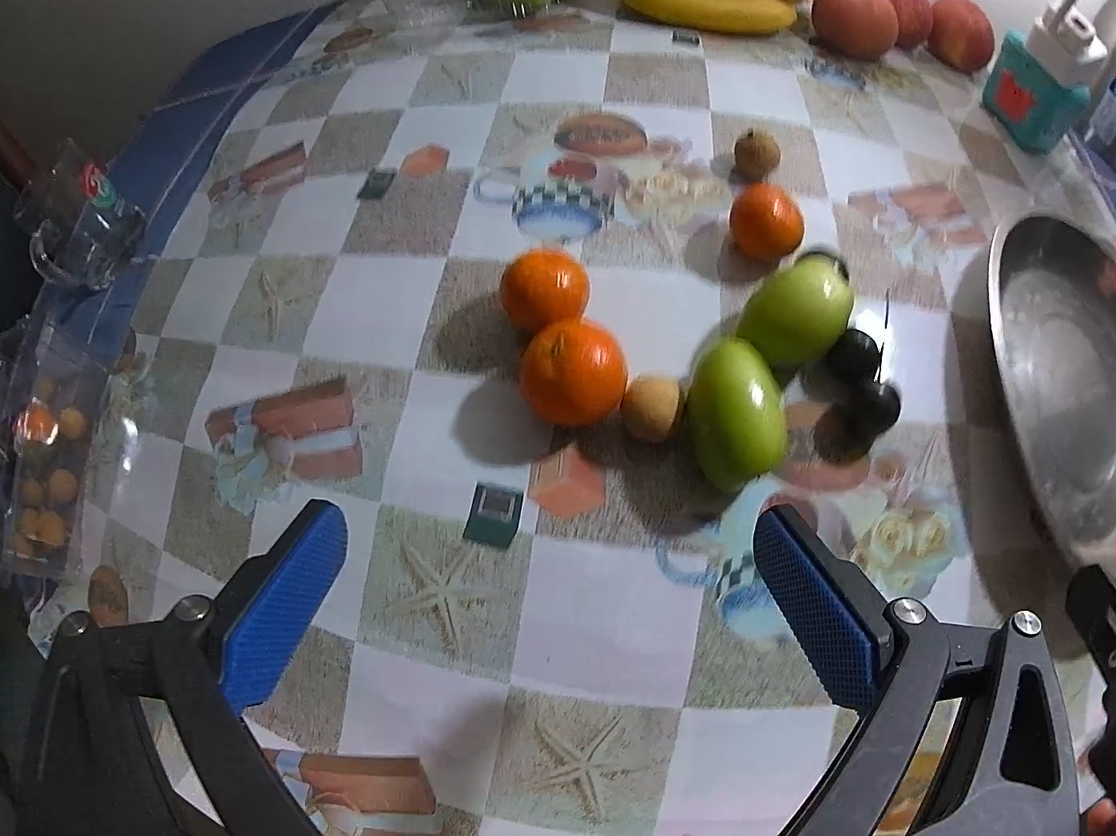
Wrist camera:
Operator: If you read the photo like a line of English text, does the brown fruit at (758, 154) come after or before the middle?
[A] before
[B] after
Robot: B
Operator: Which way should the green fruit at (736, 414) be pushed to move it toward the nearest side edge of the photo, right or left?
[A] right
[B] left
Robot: A
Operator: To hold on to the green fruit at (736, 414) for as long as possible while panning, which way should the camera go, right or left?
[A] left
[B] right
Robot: B
